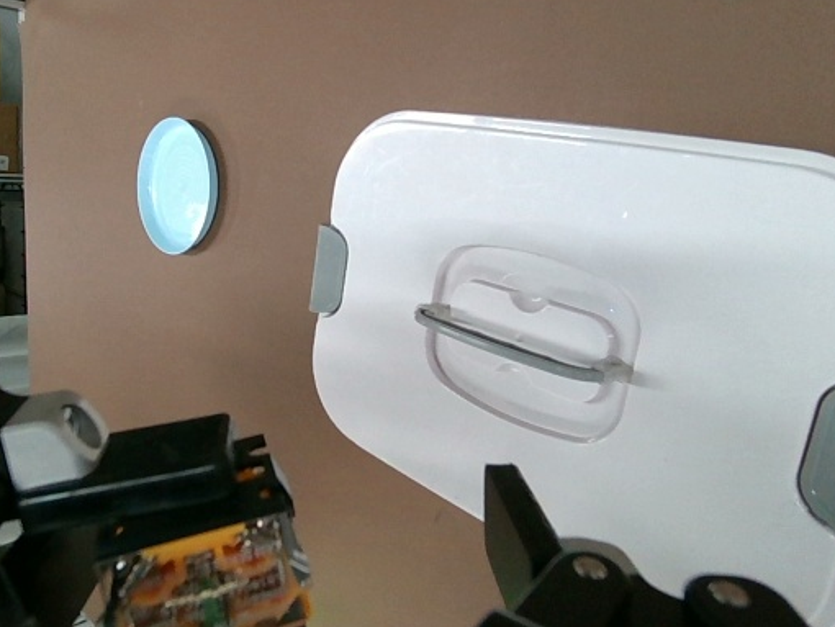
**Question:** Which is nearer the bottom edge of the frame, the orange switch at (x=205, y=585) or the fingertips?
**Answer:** The orange switch at (x=205, y=585).

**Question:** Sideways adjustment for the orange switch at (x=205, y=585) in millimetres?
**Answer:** Left by 15 millimeters.

